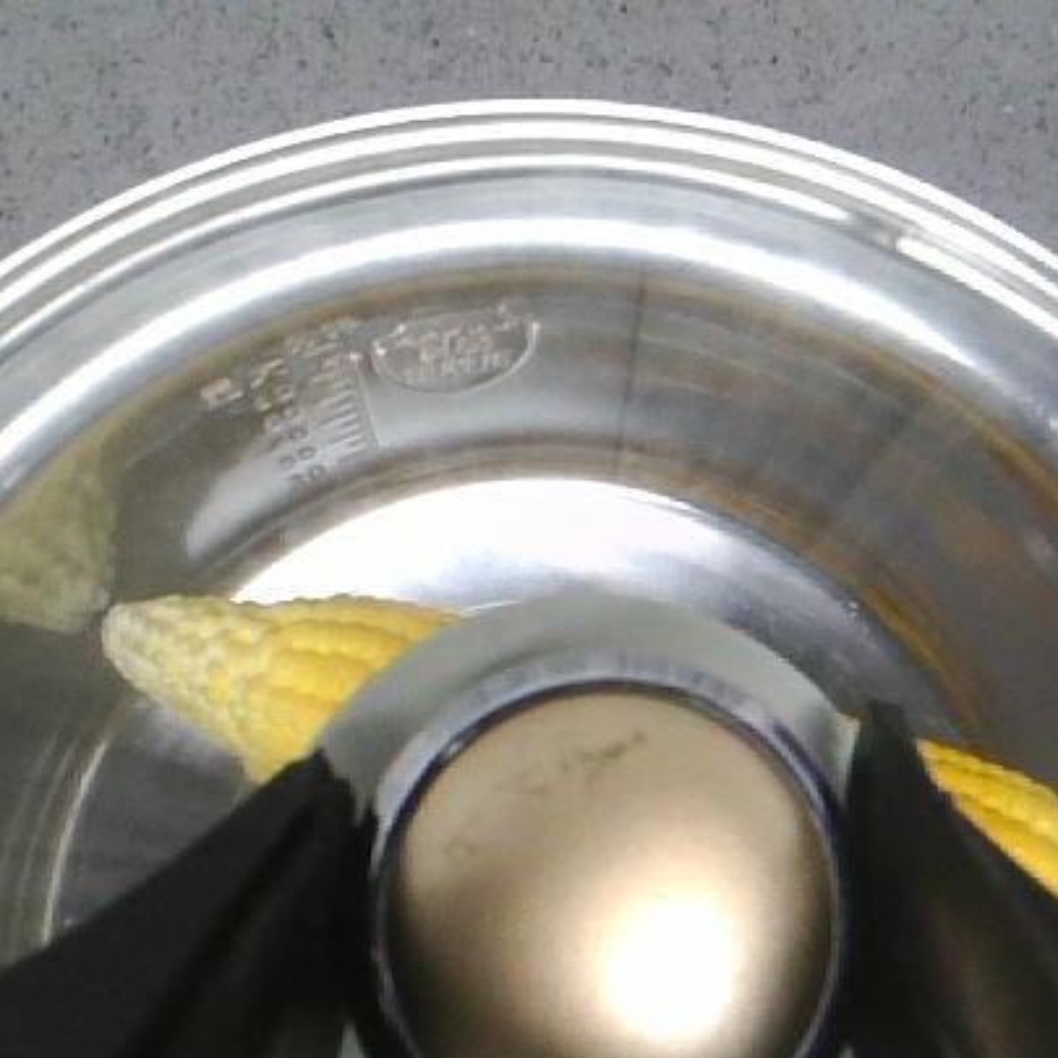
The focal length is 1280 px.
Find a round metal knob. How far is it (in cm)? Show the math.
Position in the image: (612, 868)
Opposite edges: (385, 923), (834, 923)
Apparent size = 834 - 385 = 449 px
Physical size ≈ 3.7 cm
Depth = focal length * physical size / apparent size = 1280 * 3.7 / 449 = 10.5 cm
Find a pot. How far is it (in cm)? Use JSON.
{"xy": [466, 353], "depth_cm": 21.6}
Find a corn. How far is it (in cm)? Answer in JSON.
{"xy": [257, 677], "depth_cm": 21.5}
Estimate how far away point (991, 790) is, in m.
0.221
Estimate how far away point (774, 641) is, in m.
0.264
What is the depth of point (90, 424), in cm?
19.3
